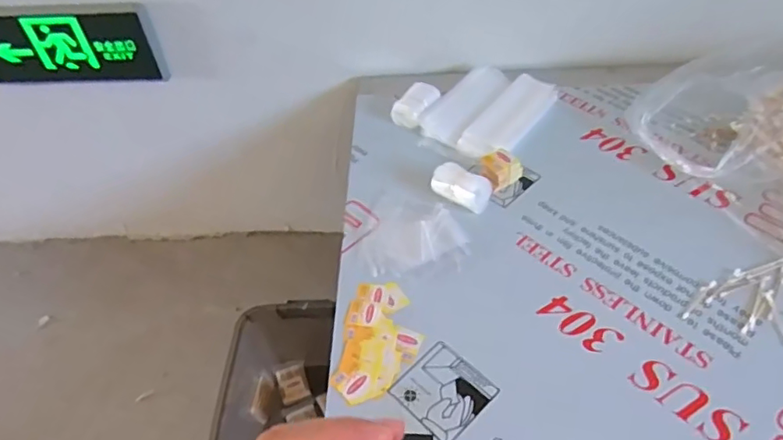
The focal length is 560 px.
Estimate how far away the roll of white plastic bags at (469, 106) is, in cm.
94.1
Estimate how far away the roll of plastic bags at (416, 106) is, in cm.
93.8
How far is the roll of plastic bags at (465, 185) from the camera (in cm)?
82.0
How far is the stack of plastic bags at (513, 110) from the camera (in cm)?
93.2
